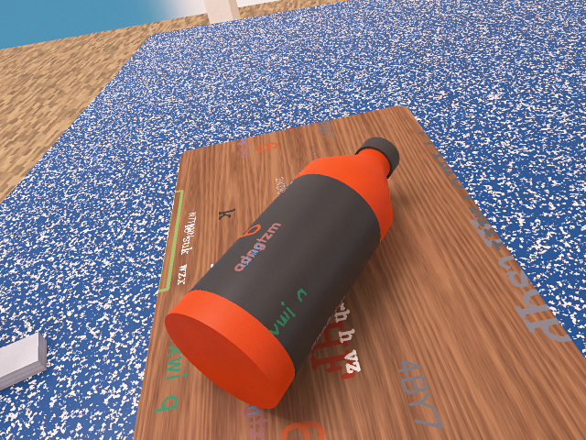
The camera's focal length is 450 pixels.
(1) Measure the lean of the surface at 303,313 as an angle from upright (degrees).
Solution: 26 deg
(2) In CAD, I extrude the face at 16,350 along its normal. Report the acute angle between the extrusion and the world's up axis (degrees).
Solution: 0 deg
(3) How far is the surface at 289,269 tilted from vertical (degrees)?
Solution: 58 deg
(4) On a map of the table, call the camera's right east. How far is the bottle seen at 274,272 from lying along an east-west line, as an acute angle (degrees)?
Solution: 58 deg
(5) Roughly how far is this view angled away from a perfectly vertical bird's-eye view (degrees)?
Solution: 51 deg
